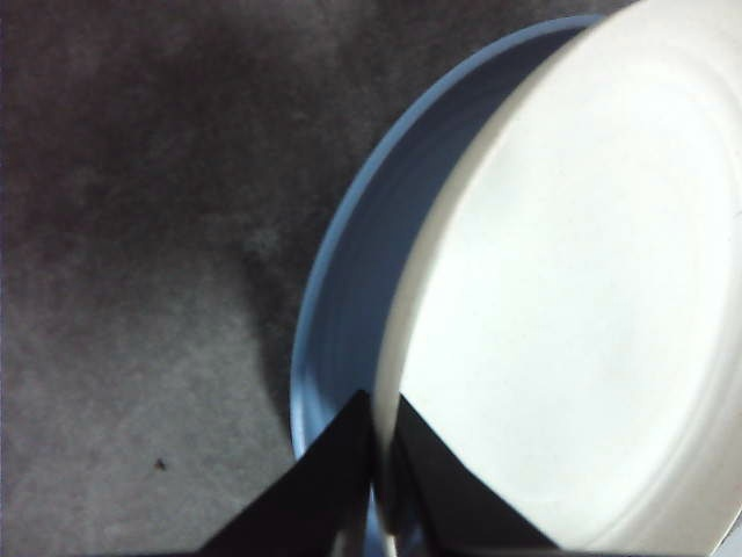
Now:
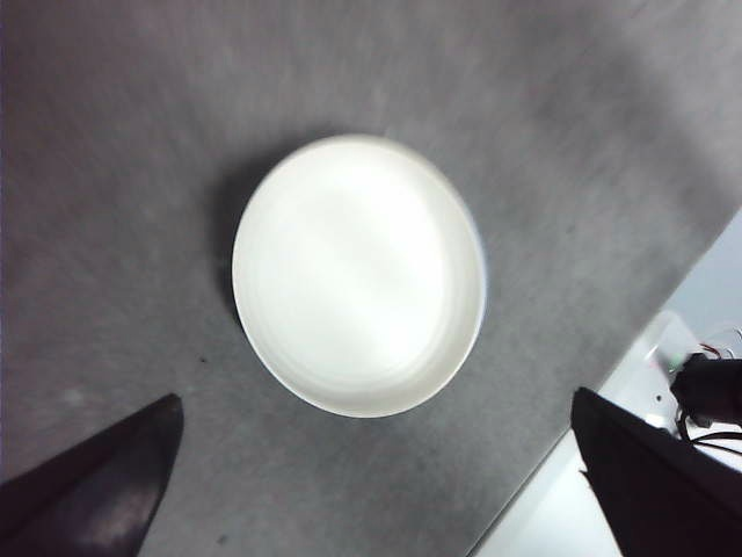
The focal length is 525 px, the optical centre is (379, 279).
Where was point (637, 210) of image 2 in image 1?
out of view
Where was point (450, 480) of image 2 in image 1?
out of view
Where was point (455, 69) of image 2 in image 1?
out of view
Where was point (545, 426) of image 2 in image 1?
out of view
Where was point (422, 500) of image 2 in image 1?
out of view
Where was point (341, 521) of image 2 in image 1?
out of view
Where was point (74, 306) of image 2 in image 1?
out of view
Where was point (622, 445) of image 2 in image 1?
on the gripper
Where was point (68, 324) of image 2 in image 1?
out of view
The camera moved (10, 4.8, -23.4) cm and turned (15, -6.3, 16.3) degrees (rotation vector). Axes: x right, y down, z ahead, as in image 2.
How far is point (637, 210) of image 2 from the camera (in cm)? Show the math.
In image 1: out of view, so can't triangulate
Estimated depth ≈ 53.5 cm
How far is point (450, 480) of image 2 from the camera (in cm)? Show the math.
In image 1: out of view, so can't triangulate
Estimated depth ≈ 42.7 cm
